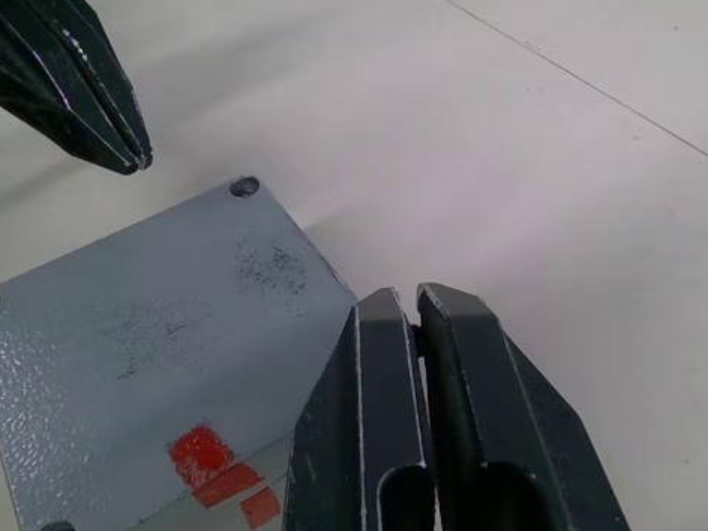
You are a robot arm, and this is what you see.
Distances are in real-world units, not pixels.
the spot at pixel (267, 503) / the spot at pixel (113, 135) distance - 92 mm
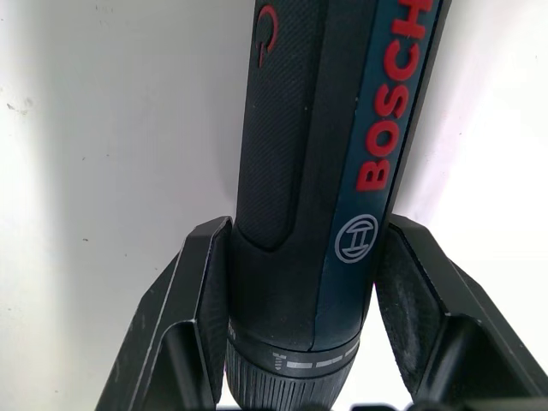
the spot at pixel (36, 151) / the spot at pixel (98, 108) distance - 27 mm
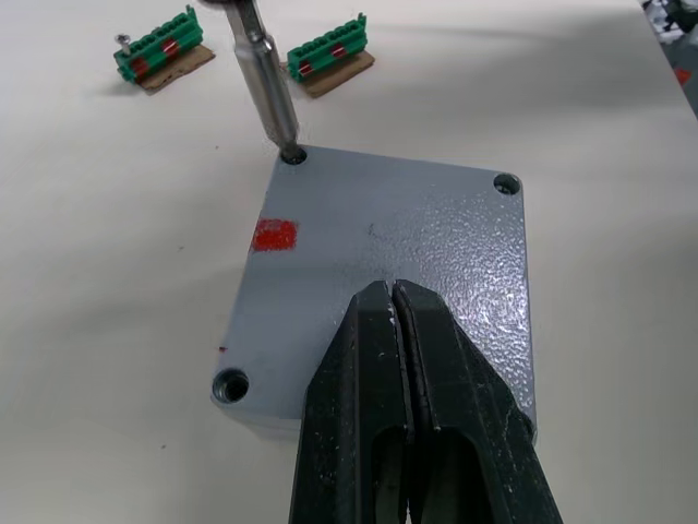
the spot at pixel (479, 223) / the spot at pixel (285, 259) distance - 51 mm
